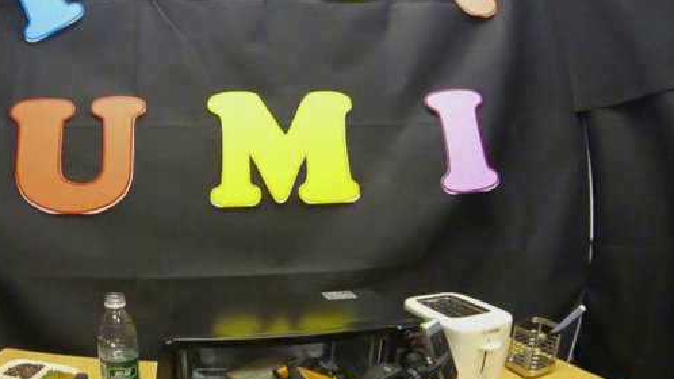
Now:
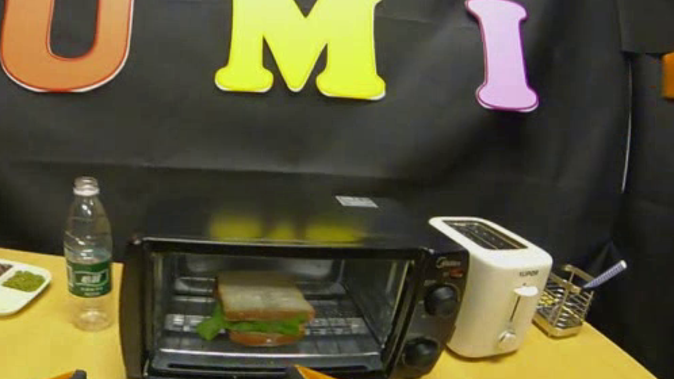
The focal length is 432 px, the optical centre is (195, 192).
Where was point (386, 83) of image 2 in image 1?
[360, 186]
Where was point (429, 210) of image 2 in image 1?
[405, 292]
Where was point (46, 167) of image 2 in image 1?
[63, 281]
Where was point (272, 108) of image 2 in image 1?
[262, 219]
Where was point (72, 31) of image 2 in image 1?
[81, 157]
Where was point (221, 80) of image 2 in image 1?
[216, 198]
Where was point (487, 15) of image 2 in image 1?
[446, 108]
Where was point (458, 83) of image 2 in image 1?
[424, 175]
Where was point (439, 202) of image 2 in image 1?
[414, 283]
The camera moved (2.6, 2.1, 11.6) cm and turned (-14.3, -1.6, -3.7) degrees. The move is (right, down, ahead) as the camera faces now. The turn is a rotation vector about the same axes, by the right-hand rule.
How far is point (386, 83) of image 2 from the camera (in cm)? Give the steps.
Match in image 1: (360, 186)
Lens distortion: too large to triangulate
Depth ≈ 77.4 cm
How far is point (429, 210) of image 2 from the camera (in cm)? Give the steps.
Match in image 1: (405, 292)
Lens distortion: too large to triangulate
Depth ≈ 78.5 cm
